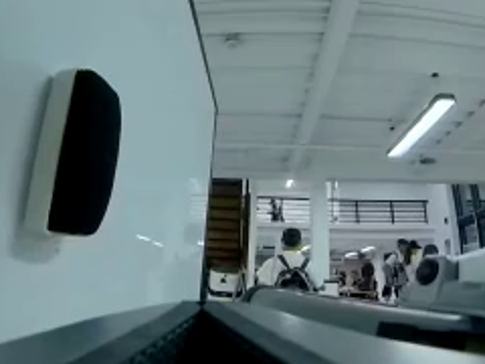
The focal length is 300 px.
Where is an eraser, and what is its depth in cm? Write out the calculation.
Pixel: (81, 150)
Endpoints: (61, 238), (90, 70)
Size in the image = √((90 - 61)² + (238 - 70)²) = 170 px
Actual size ≈ 11.4 cm
Depth = focal length · actual size / size in the image = 300 · 11.4 / 170 = 20.1 cm
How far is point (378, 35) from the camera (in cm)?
206.6
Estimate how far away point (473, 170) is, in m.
3.793
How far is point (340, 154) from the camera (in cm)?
401.3
